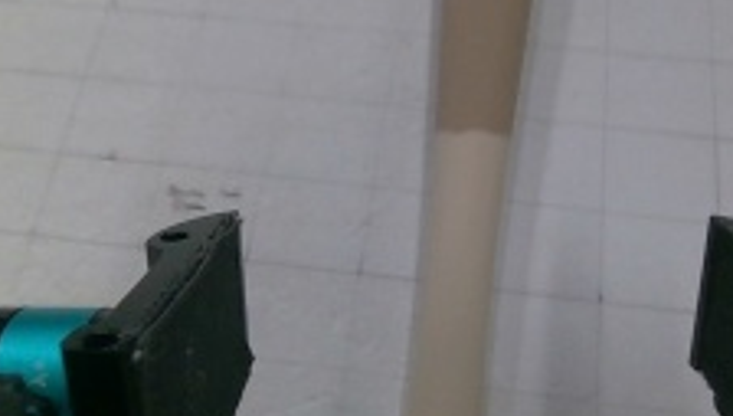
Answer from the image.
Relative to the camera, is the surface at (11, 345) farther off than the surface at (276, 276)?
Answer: no
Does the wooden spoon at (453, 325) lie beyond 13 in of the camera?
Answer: no
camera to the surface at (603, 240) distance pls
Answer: ~5.7 in
